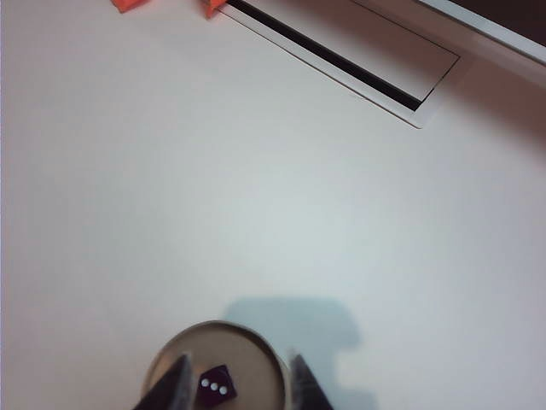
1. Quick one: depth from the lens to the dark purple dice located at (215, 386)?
13.8 cm
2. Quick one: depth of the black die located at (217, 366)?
14.4 cm
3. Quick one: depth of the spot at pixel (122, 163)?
30.0 cm
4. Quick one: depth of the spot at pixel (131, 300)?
25.0 cm
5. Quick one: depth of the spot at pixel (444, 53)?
37.8 cm
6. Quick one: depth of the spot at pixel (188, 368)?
8.7 cm
